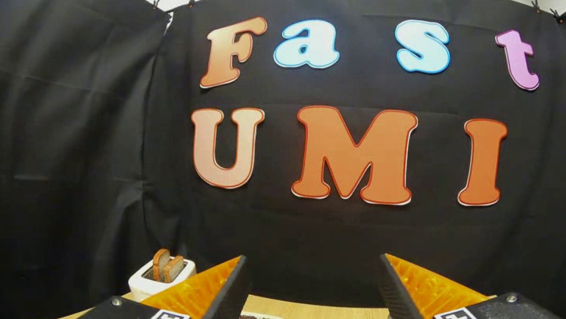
Prompt: Between the surface at (450, 145) and the surface at (403, 146), how far is it?
Response: Just about 14.7 centimeters.

Prompt: quick check: the surface at (349, 281) or the surface at (378, 316) closer to cam?
Response: The closer one is the surface at (378, 316).

Prompt: Assess if the surface at (171, 136) is at a larger distance from the camera than the surface at (309, 75). (yes/no)
Response: Yes.

Prompt: Find the real distance, not the image one, between the surface at (422, 225) and the surface at (309, 75).
Response: About 65.0 centimeters.

Prompt: Range to the surface at (422, 225)?
Response: Looks like 65.5 centimeters.

Prompt: the depth at the surface at (403, 146)?
Response: That's 68.0 centimeters.

